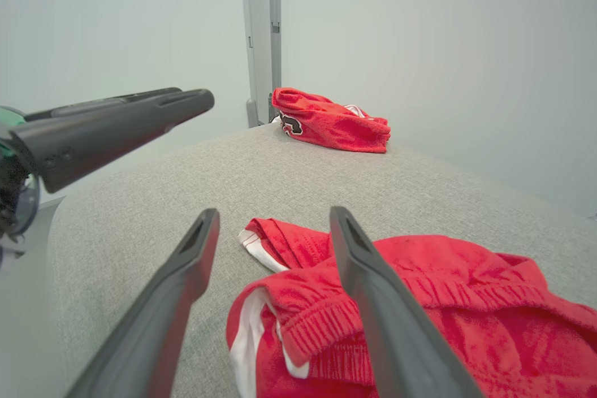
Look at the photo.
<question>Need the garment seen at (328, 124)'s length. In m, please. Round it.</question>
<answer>0.18 m.</answer>
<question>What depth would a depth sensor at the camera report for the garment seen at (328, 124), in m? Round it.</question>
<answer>0.40 m.</answer>
